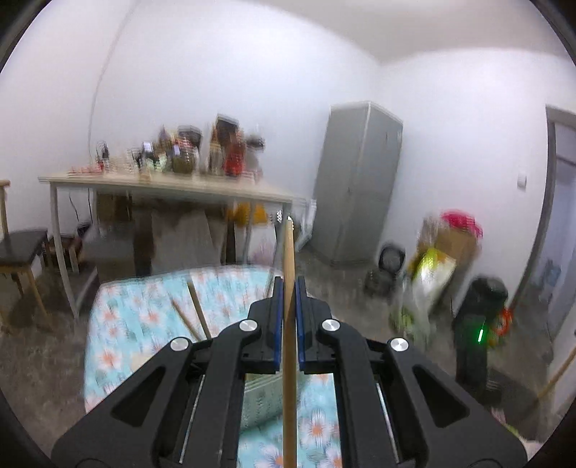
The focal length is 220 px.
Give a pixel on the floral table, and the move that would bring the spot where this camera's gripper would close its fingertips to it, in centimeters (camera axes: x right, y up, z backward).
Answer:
(119,324), offset (-35.8, -16.6, -19.8)

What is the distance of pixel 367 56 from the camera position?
2.249m

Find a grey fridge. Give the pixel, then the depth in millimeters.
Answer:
[356,180], 1966 millimeters

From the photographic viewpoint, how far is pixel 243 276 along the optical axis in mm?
645

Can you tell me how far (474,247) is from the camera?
137.3cm

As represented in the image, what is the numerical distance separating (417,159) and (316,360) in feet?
8.255

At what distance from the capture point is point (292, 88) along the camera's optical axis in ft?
6.733

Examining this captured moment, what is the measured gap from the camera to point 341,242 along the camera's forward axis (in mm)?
2135

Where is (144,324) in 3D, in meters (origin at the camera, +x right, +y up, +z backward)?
(-0.308, -0.203, -0.365)

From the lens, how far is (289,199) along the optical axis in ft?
3.194

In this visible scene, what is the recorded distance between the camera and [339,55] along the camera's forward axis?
2.104 meters

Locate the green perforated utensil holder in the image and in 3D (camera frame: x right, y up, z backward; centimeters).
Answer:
(259, 400), at (-3.7, -21.2, -21.2)

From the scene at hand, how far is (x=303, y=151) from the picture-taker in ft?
7.742

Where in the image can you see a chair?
[22,248]

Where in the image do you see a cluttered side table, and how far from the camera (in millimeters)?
[173,184], 770 millimeters

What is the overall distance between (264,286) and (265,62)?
2.268 meters

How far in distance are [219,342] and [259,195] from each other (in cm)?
87.2

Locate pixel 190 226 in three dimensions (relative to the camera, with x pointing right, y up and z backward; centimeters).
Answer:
(-63.9, 1.8, -132.4)

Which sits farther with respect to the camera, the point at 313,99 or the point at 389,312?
the point at 313,99

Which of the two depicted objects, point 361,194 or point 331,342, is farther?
point 361,194

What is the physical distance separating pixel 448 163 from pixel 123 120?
3.162 meters

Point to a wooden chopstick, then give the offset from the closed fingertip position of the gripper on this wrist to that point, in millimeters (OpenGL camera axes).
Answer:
[289, 252], offset (0, 20, -6)

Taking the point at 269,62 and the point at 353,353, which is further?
the point at 269,62
